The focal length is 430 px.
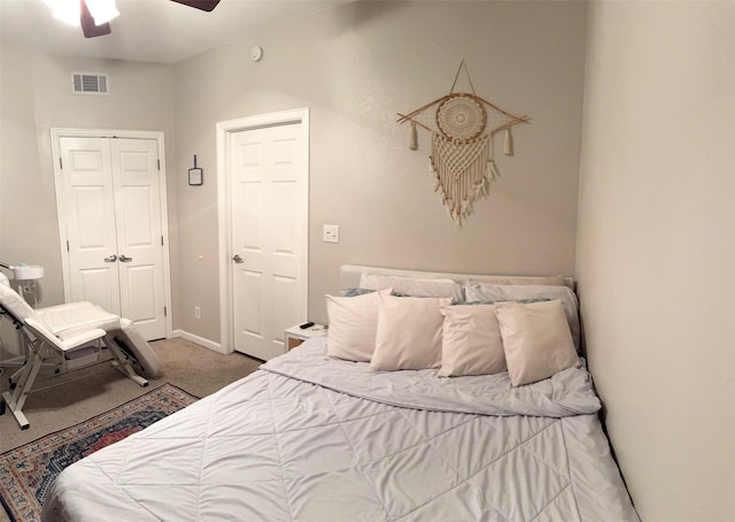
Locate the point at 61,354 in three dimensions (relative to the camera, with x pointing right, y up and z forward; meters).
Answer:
(-2.09, -0.64, 2.92)

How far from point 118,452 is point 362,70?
8.50 feet

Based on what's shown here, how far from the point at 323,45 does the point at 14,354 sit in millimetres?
3669

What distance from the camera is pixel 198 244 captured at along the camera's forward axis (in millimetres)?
4117

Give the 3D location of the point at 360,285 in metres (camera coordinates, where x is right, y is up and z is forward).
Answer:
(-0.05, -0.17, 2.90)

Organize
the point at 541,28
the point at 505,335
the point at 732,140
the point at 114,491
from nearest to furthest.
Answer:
1. the point at 732,140
2. the point at 114,491
3. the point at 505,335
4. the point at 541,28

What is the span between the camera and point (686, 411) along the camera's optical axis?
0.98 meters

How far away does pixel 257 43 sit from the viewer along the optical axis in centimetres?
343

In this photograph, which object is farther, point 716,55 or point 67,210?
point 67,210

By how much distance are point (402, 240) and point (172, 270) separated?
2.67 metres

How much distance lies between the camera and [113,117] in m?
3.95

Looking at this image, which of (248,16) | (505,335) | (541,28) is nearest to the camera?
(505,335)

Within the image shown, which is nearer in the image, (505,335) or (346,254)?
(505,335)

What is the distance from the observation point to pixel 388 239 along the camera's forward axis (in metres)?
2.98

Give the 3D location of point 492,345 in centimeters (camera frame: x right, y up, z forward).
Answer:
(60, -41, 206)

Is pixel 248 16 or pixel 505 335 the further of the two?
pixel 248 16

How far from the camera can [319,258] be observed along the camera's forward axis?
10.8 feet

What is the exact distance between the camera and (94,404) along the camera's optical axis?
118 inches

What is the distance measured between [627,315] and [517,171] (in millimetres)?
1305

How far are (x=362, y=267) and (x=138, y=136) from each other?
8.79ft

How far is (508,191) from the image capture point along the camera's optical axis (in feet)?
8.54

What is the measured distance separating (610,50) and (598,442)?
1.57 m

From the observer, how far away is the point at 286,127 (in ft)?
11.1
